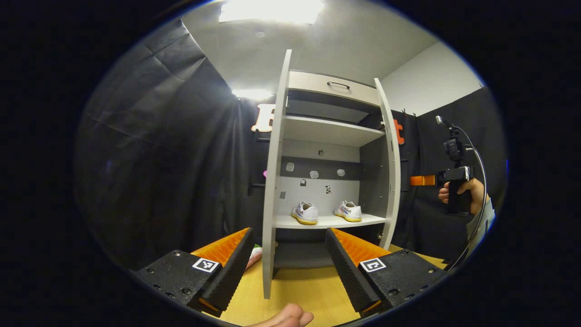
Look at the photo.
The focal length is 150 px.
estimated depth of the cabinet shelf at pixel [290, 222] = 18.4 in
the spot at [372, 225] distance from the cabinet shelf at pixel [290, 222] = 15.6 in
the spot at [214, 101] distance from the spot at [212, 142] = 12.2 in
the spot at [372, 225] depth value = 21.2 in
